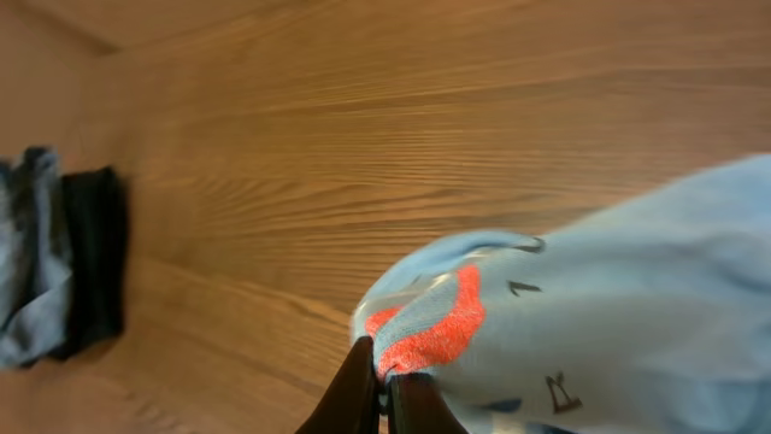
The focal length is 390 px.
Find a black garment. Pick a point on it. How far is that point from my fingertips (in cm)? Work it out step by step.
Where the fingertips would meet: at (381, 359), depth ≈ 9.5 cm
Black garment: at (92, 188), depth ≈ 56.0 cm
Forward = object depth - fingertip depth = 56.0 - 9.5 = 46.5 cm
Right of the fingertips ≈ -41.9 cm
Down from the fingertips ≈ -7.3 cm
Straight-line distance = √(forward² + right² + down²) = √(46.5² + (-41.9)² + (-7.3)²) = 63.0 cm
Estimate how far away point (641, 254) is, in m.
0.249
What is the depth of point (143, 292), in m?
0.526
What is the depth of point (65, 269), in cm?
49.4
